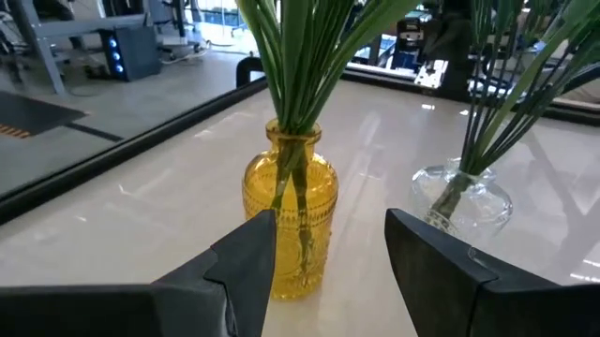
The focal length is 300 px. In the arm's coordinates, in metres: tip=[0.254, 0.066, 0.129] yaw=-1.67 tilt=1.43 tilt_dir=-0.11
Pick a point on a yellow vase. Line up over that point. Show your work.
Yellow vase: pixel (292, 220)
Going straight down, the gripper lands: below the image
Error right in the image ≈ -0.013 m
Error up in the image ≈ 0.064 m
Image right, in the arm's axes = (cos(yaw), sin(yaw)) = (cos(-1.67), sin(-1.67)) = (-0.099, -0.995)
Image up, in the arm's axes = (-sin(yaw), cos(yaw)) = (0.995, -0.099)
Move = error right * image right + error up * image up = -0.013 * (-0.099, -0.995) + 0.064 * (0.995, -0.099) = (0.065, 0.007) m
New position = tip + move = (0.254, 0.066) + (0.065, 0.007) = (0.319, 0.073) m
Length of the move = sqrt(0.065^2 + 0.007^2) = 0.065 m
Lined up to begin with (within 0.02 m)? 0.065 >= 0.02, so no
